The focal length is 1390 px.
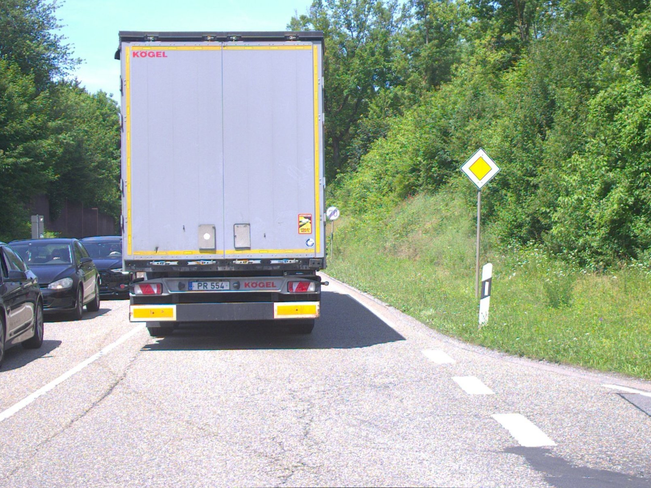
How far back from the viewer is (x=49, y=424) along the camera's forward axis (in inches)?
444

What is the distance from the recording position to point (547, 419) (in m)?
11.5

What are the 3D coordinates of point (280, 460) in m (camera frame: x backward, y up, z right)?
(-9.53, -1.47, -0.30)

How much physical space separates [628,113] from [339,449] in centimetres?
2036

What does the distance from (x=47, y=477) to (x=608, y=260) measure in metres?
22.3

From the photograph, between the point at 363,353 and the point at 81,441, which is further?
the point at 363,353

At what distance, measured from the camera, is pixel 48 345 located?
18.5 meters

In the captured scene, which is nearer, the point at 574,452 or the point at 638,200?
the point at 574,452

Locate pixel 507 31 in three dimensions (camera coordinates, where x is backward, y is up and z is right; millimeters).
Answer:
(-57425, 8695, 7510)

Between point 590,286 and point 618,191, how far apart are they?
3.14m

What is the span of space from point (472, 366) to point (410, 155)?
49.8m

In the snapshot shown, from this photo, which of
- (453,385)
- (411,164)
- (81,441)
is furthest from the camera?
(411,164)

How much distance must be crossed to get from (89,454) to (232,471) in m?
1.21

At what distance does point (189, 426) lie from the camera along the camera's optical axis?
11.1 m

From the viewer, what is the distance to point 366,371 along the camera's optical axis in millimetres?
15640

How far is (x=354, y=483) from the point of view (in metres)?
8.78

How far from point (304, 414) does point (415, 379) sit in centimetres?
307

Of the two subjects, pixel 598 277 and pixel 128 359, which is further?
pixel 598 277

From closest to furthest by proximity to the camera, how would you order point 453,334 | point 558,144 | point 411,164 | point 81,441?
point 81,441, point 453,334, point 558,144, point 411,164

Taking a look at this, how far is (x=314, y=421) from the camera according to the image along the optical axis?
11.5 m

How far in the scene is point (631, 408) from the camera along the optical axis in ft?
40.7

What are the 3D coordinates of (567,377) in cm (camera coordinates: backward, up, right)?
(-1475, -141, 257)

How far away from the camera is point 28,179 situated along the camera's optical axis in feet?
248
